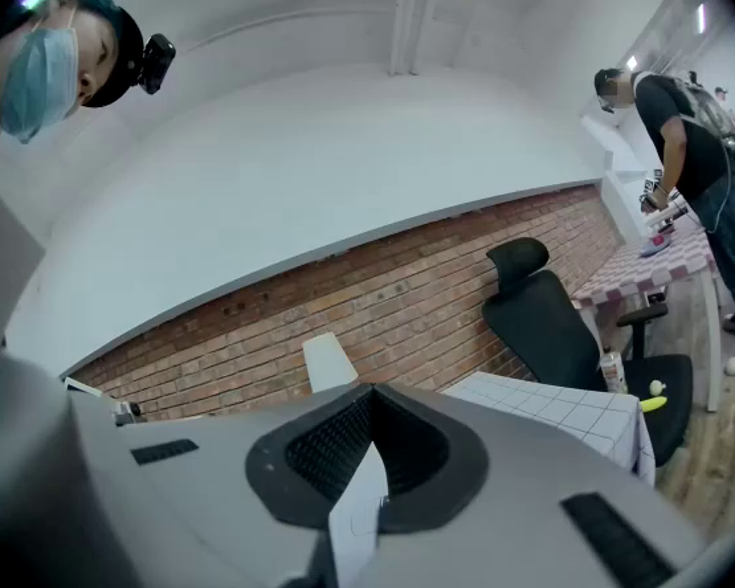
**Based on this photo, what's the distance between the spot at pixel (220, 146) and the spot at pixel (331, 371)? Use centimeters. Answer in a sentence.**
Between the spot at pixel (220, 146) and the spot at pixel (331, 371), the distance is 115.4 cm.

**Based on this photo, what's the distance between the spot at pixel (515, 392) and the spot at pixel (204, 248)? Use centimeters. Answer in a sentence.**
Between the spot at pixel (515, 392) and the spot at pixel (204, 248), the distance is 118.9 cm.

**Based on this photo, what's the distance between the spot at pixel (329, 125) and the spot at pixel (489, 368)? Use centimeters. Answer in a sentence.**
Between the spot at pixel (329, 125) and the spot at pixel (489, 368), the distance is 144.0 cm.

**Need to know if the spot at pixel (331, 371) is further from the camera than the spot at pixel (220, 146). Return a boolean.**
False

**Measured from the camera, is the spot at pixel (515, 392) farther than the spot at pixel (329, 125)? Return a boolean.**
False

